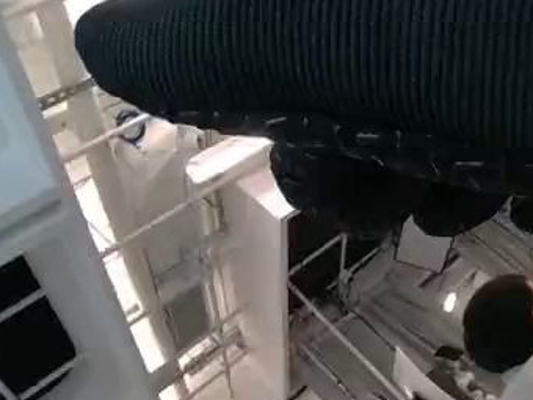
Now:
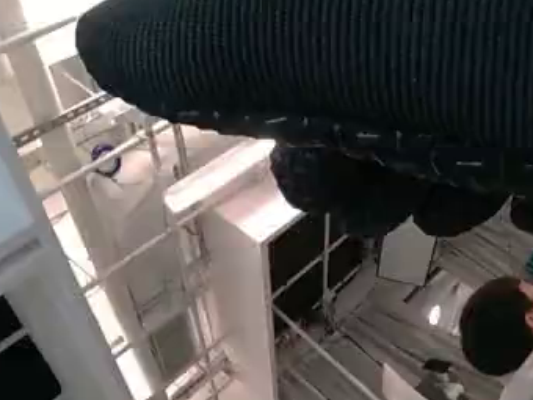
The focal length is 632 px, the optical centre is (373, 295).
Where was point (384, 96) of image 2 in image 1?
on the gripper
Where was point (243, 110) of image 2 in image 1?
on the gripper
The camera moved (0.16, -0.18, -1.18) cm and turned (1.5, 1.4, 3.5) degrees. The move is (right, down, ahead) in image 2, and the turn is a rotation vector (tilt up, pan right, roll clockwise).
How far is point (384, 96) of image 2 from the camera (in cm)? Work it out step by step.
Match in image 1: it moves with the camera, so can't triangulate
Depth by eye ≈ 6.7 cm
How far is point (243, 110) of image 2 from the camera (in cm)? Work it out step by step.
Match in image 1: it moves with the camera, so can't triangulate
Depth by eye ≈ 7.8 cm
